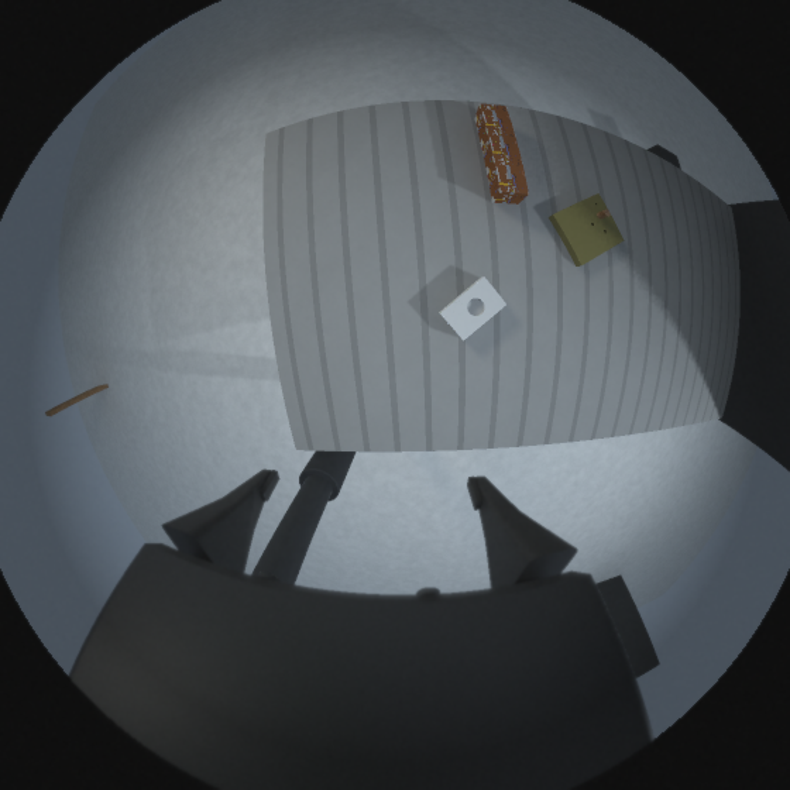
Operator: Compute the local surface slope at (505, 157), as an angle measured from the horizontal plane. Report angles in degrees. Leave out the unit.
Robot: 0
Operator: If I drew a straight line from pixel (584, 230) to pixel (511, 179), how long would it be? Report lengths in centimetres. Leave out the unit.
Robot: 15
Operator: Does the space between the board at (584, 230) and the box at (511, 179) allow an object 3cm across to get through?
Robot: Yes
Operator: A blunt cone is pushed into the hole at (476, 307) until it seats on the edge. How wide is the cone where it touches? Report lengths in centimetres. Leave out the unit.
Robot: 3
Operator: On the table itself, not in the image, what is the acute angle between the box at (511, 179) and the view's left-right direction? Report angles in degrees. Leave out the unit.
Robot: 85
